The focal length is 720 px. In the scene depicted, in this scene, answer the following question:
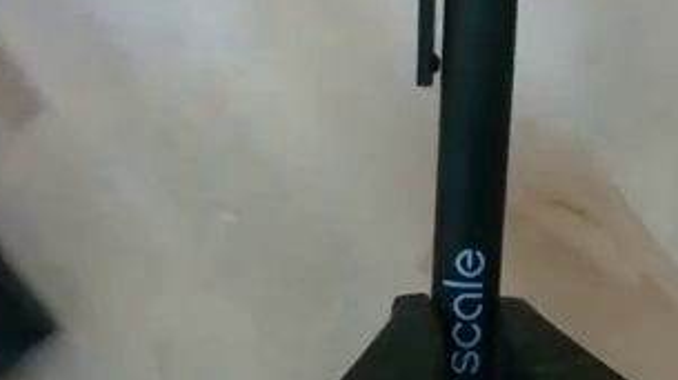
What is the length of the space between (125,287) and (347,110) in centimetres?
6.5

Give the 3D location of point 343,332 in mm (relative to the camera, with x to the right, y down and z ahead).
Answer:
(1, 31, 158)

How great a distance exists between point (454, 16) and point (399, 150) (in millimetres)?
63

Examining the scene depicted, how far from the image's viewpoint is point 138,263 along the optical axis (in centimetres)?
16.7

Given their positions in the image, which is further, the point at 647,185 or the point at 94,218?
the point at 94,218

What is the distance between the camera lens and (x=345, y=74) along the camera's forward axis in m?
0.156

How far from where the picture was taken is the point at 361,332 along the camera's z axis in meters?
0.157

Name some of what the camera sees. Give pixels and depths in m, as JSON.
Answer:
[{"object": "black pen", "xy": [474, 87], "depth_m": 0.093}]

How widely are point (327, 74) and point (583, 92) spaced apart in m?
0.054

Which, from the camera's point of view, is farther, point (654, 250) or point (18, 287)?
point (18, 287)

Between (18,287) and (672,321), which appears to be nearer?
(672,321)

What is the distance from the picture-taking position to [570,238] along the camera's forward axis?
0.482 feet

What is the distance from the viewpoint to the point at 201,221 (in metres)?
0.164

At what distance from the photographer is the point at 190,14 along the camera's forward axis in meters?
0.163

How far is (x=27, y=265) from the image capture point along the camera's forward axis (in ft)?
0.567

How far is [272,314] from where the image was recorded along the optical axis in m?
0.161

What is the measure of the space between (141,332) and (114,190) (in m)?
0.033

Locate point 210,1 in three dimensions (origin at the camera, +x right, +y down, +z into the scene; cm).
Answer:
(-2.8, -4.2, 16.2)
